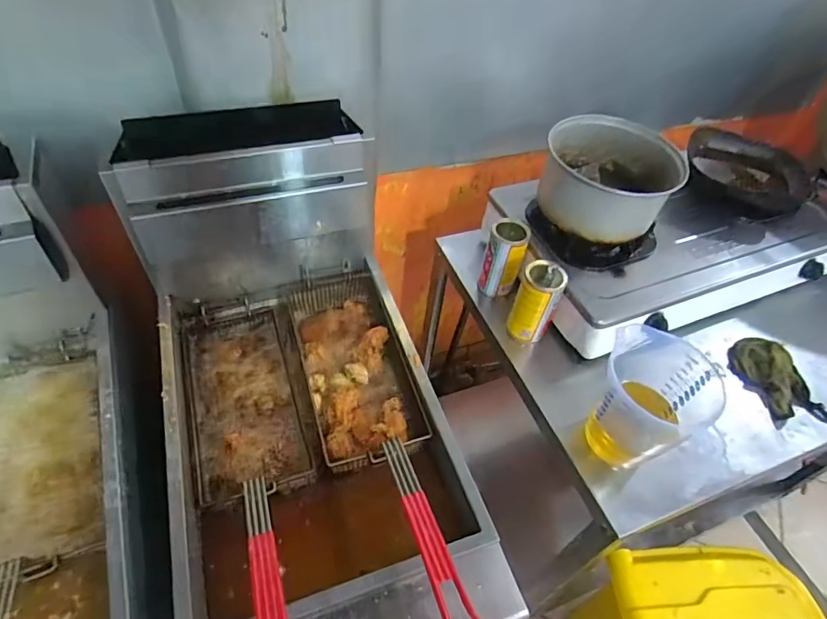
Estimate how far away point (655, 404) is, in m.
0.668
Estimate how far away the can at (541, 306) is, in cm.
87.0
